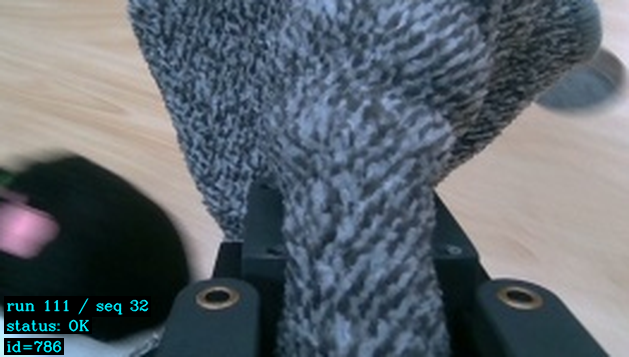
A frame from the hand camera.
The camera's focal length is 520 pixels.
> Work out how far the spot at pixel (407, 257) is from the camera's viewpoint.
Roughly 7.0cm.
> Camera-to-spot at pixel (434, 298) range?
Maybe 7.1cm.
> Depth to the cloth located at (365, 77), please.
Somewhere near 7.7cm.
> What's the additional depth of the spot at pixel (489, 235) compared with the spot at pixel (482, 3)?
Approximately 15.1cm.
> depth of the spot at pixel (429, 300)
7.0cm from the camera.
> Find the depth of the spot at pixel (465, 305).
Roughly 7.8cm.
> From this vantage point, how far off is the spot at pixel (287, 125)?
Roughly 8.0cm.
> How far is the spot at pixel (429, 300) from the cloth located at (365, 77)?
About 3.3cm apart.
